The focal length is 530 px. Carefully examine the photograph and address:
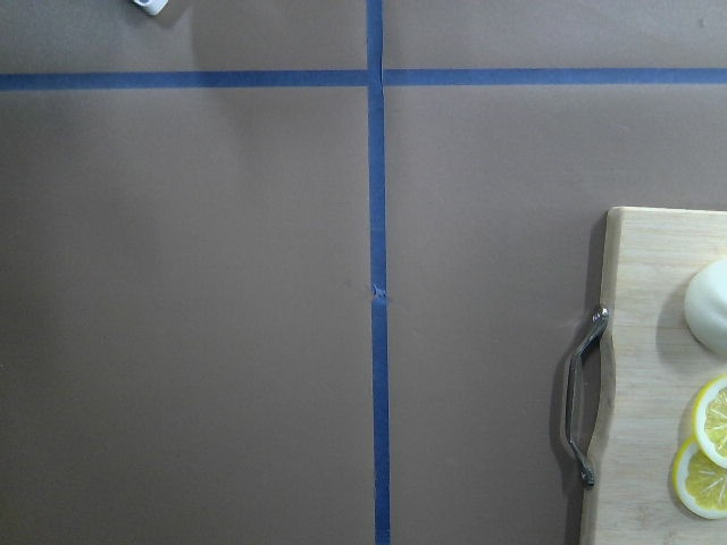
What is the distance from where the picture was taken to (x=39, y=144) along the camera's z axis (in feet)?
1.044

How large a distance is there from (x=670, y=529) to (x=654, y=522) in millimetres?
12

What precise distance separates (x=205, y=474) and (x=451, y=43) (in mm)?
310

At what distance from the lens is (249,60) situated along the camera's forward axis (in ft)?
1.049

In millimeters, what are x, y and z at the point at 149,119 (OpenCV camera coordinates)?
(-130, -94, 320)

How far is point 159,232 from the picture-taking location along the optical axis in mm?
324

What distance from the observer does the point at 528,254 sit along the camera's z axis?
335mm

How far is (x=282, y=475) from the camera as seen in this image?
33.8cm

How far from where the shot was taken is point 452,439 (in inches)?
13.42

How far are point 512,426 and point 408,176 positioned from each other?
17.4cm

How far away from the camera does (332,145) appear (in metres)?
0.325

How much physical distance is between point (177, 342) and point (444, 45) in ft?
0.808

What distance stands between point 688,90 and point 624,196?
0.078 metres

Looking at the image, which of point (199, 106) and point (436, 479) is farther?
point (436, 479)

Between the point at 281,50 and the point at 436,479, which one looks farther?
the point at 436,479

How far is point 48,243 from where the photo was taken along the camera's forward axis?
12.69 inches

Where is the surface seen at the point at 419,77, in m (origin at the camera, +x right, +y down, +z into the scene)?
(0.034, -0.121, 0.324)

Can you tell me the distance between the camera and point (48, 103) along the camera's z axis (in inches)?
12.47

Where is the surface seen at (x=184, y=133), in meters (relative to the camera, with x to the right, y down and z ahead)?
(-0.109, -0.086, 0.321)

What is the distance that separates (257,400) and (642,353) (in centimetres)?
24.1
